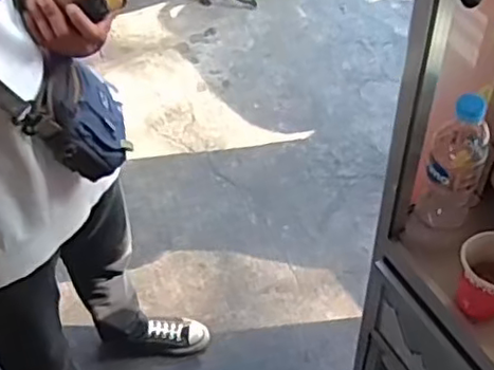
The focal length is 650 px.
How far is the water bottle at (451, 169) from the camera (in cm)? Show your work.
Edges: (476, 93), (436, 228)
True size ≈ 16.1 cm
Size in the image = √((476 − 436)² + (228 − 93)²) = 141 px
Depth = focal length × true size ÷ size in the image = 650 × 16.1 ÷ 141 = 74.2 cm
